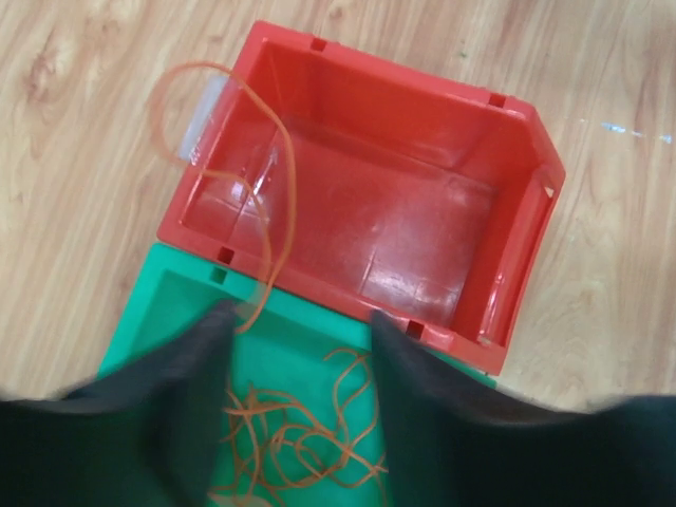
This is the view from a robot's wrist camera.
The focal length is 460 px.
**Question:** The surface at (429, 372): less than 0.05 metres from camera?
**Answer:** no

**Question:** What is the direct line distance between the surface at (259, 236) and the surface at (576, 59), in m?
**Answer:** 0.23 metres

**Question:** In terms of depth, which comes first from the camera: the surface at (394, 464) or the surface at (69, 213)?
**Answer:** the surface at (394, 464)

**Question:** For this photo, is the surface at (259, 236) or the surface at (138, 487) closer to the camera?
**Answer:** the surface at (138, 487)

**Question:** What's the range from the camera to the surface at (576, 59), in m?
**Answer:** 0.31 metres

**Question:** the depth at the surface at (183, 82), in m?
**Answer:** 0.30 metres

